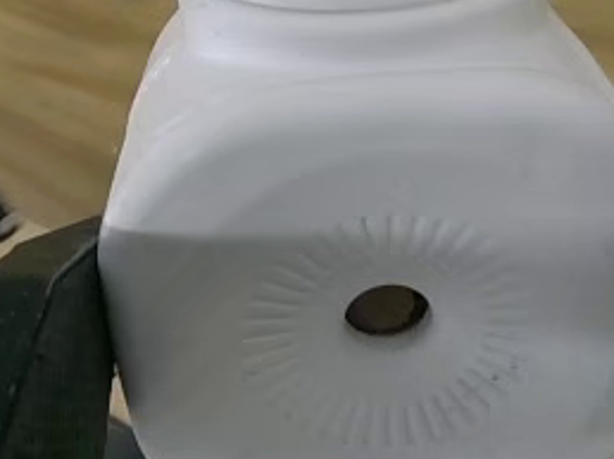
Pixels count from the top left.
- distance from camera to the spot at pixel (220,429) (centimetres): 9.9
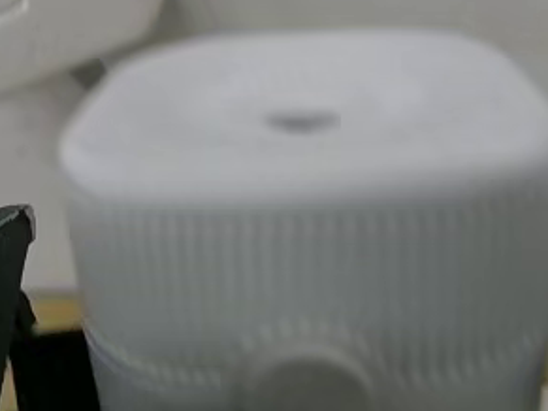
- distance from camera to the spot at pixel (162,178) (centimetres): 7.1
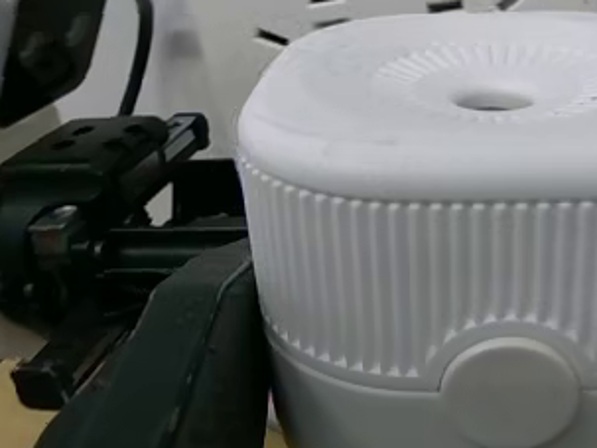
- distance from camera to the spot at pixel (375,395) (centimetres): 7.7
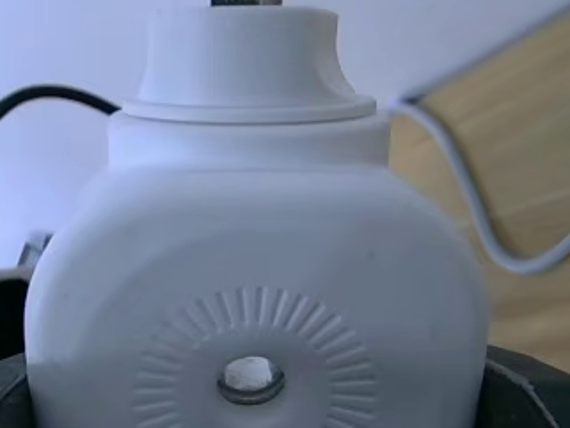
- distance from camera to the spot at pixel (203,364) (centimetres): 8.2
